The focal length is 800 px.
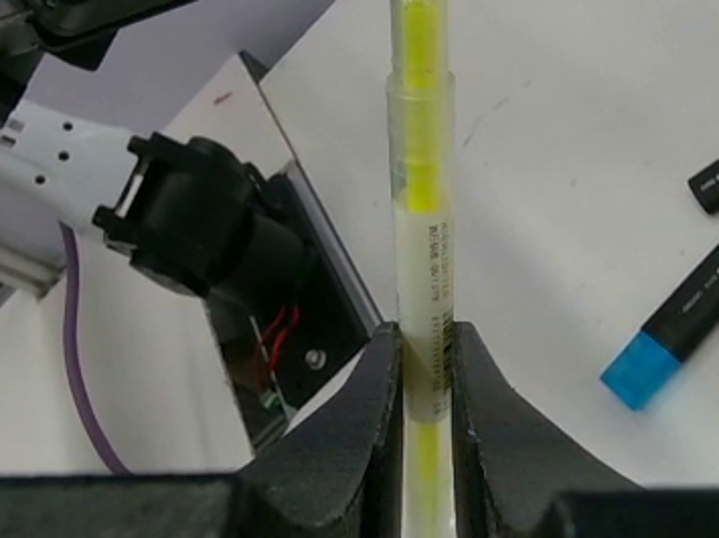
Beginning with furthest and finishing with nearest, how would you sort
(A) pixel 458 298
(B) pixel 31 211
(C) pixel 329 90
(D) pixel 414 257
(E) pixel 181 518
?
1. (B) pixel 31 211
2. (C) pixel 329 90
3. (A) pixel 458 298
4. (D) pixel 414 257
5. (E) pixel 181 518

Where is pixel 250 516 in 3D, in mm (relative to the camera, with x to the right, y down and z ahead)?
(-5, 11, 37)

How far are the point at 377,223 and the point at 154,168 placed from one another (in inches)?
6.06

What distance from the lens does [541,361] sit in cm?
42.3

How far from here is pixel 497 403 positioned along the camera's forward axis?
0.339 ft

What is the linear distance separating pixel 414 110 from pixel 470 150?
426mm

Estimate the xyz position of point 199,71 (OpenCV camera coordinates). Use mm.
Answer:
(-152, -190, 775)

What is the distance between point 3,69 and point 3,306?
2.233 feet

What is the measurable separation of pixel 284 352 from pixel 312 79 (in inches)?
10.40

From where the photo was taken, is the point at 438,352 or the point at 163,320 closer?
the point at 438,352

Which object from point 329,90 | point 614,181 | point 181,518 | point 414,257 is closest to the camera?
point 181,518

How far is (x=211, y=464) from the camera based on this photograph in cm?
56.3

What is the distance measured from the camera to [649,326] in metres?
0.373

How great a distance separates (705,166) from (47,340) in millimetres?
628

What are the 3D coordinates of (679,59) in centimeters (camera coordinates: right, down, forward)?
(18.5, -12.1, 44.0)

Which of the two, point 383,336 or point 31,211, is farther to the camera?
point 31,211

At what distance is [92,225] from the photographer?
0.473m

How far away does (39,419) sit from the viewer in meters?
0.741

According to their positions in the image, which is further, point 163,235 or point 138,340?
point 138,340

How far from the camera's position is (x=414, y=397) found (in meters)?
0.137

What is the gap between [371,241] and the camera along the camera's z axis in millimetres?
554

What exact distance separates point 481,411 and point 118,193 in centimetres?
41.3

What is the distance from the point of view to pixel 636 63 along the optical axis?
1.507ft
